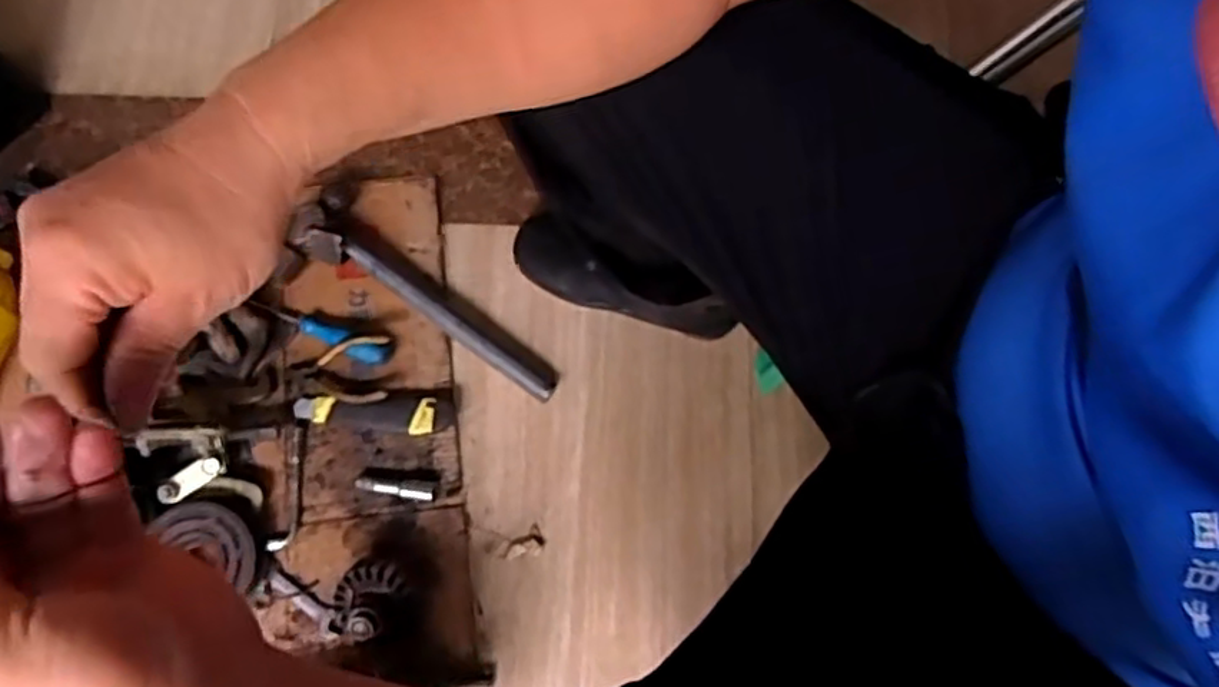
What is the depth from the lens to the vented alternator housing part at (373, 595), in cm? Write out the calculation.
Edges: (389, 559), (344, 637)
True size parallel to the image plane ~ 8.4 cm
Apparent size = sqrt((389 - 344)**2 + (637 - 559)**2) = 90 px
Focal length ~ 830 px
Depth = focal length * true size / apparent size = 830 * 8.4 / 90 = 77.5 cm
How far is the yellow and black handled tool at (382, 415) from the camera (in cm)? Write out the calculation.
Edges: (292, 411), (451, 416)
True size parallel to the image plane ~ 15.9 cm
Apparent size = sqrt((451 - 292)**2 + (416 - 411)**2) = 159 px
Depth = focal length * true size / apparent size = 830 * 15.9 / 159 = 83.0 cm
